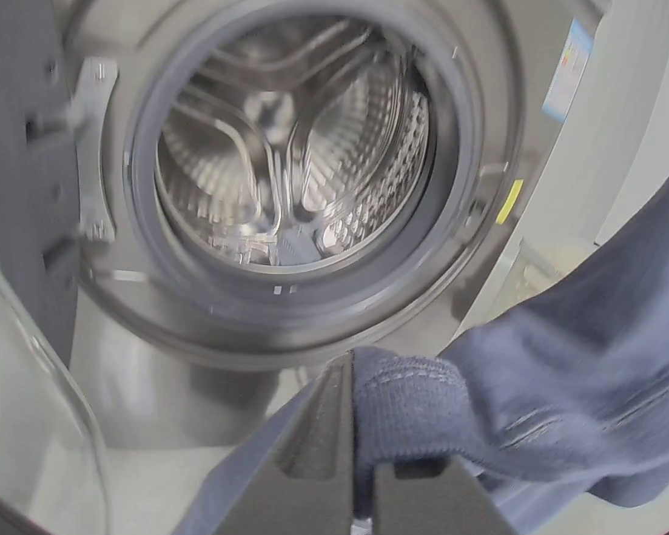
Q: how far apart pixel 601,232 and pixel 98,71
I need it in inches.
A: Roughly 105.5 in.
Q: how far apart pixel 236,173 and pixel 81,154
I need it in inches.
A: Roughly 13.9 in.
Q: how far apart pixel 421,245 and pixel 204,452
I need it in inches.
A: Roughly 18.3 in.
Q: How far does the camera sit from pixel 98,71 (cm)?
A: Approximately 15.0 cm.
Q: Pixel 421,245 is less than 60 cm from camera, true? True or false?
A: true
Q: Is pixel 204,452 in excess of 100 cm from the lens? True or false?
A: false
